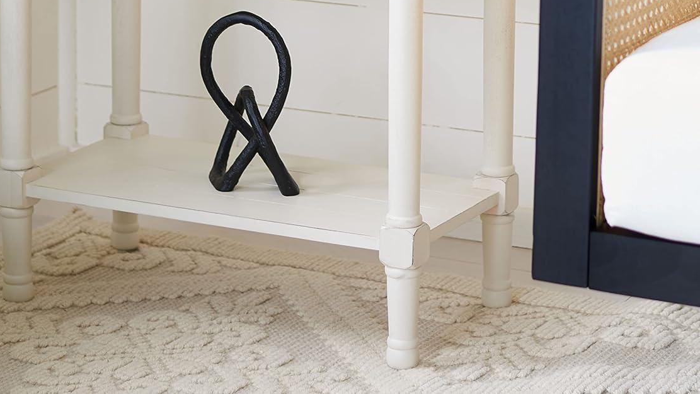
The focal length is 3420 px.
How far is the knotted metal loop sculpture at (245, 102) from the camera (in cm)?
414.1
